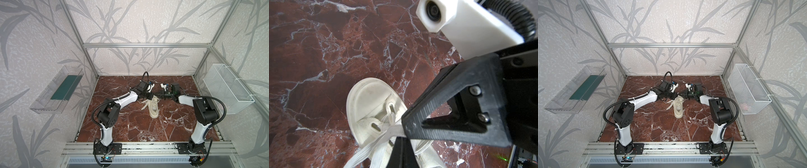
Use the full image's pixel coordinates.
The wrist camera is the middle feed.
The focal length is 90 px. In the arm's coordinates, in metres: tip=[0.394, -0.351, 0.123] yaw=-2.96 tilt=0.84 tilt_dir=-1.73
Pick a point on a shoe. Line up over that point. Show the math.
Shoe: pixel (369, 98)
Where the gripper would land: (389, 130)
Gap right in the image ≈ -0.032 m
Gap up in the image ≈ 0.045 m
Image right, in the arm's axes = (cos(yaw), sin(yaw)) = (cos(-2.96), sin(-2.96)) = (-0.984, -0.181)
Image up, in the arm's axes = (-sin(yaw), cos(yaw)) = (0.181, -0.984)
Move = gap right × image right + gap up × image up = -0.032 × (-0.984, -0.181) + 0.045 × (0.181, -0.984) = (0.040, -0.038) m
Goal = tip + move = (0.394, -0.351) + (0.040, -0.038) = (0.434, -0.389) m
Length of the move = √(0.040² + (-0.038)²) = 0.055 m
Lined up already (within 0.02 m)? 0.055 ≥ 0.02, so no
